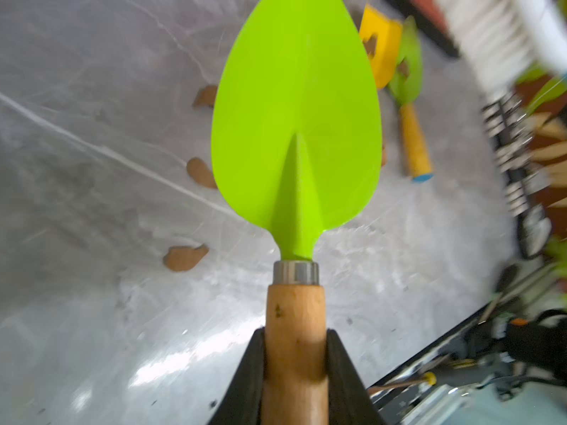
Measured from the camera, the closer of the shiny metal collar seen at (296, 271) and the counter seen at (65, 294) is the shiny metal collar.
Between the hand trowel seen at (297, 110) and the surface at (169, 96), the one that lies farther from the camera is the surface at (169, 96).
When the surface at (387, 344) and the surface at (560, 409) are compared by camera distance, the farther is the surface at (560, 409).
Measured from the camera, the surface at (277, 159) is four inches away.
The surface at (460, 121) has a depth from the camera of fifteen inches.
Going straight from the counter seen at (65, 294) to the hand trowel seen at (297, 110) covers seven inches.
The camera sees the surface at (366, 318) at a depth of eleven inches.
